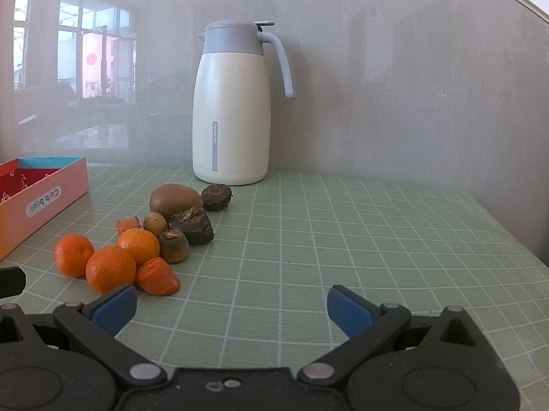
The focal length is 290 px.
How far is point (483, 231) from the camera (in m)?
0.332
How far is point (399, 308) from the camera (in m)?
0.084
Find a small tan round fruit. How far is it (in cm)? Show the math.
Position in the image: (175, 246)
Endpoints: (174, 230), (174, 262)
Apparent span = 262 − 230 = 32 px
Actual span ≈ 3.0 cm
Depth = focal length × actual span ÷ apparent span = 290 × 3.0 ÷ 32 = 27.2 cm
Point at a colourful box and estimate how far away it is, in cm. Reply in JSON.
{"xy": [3, 205], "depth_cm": 24.7}
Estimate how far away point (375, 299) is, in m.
0.223
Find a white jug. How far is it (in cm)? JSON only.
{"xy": [232, 94], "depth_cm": 40.8}
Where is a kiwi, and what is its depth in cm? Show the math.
Position in the image: (170, 198)
Endpoints: (150, 209), (195, 190)
Apparent span = √((195 − 150)² + (209 − 190)²) = 49 px
Actual span ≈ 5.6 cm
Depth = focal length × actual span ÷ apparent span = 290 × 5.6 ÷ 49 = 33.1 cm
